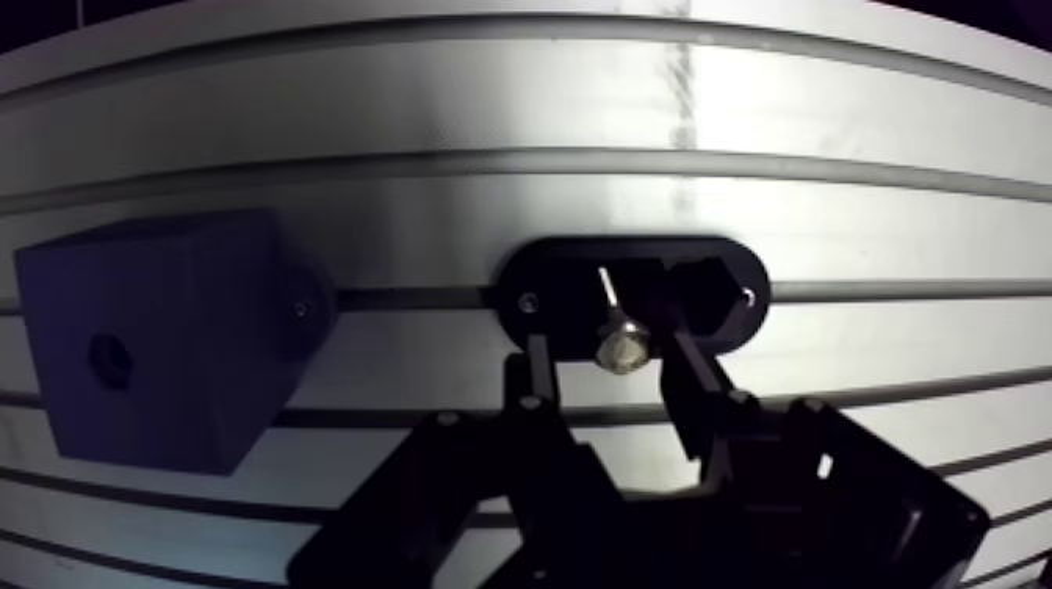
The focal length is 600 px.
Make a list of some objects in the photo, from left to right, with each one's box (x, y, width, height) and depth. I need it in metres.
1. purple plastic box: [16, 211, 316, 262], 0.155 m
2. black oval plate: [493, 237, 279, 125], 0.213 m

